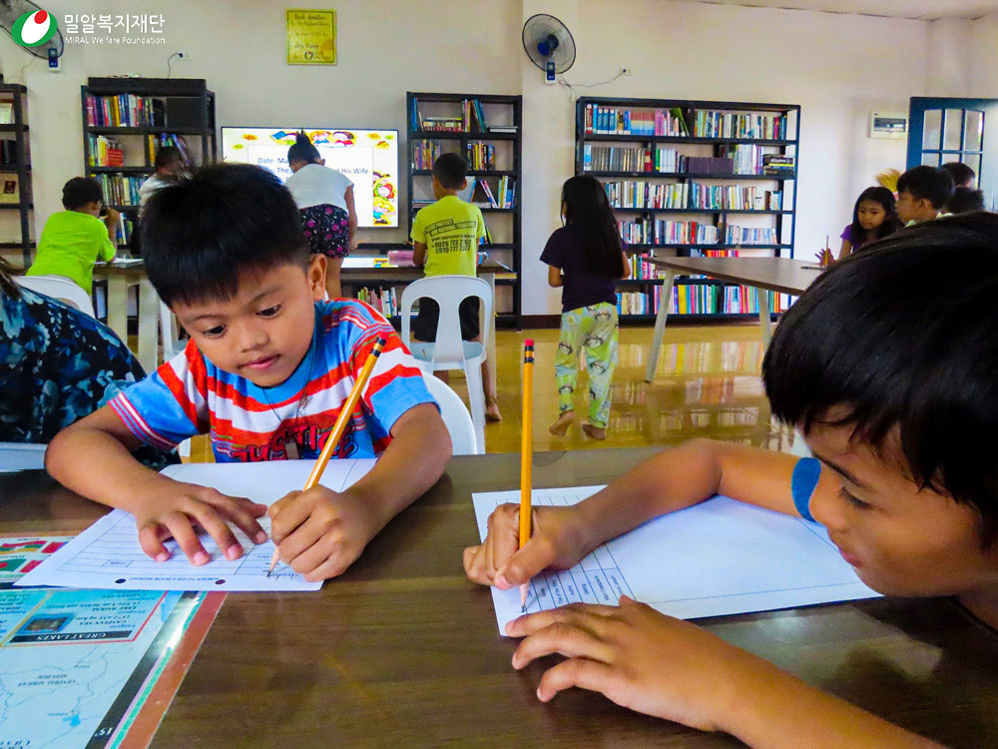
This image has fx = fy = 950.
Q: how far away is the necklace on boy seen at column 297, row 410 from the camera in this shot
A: That's 34.9 in.
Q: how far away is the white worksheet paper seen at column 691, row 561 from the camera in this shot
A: That's 24.2 in.
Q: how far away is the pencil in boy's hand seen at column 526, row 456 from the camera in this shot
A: That's 22.3 in.
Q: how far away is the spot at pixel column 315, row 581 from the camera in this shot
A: That's 23.3 in.
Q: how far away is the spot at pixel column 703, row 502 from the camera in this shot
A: That's 27.7 in.
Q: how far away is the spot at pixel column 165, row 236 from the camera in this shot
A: That's 31.3 in.
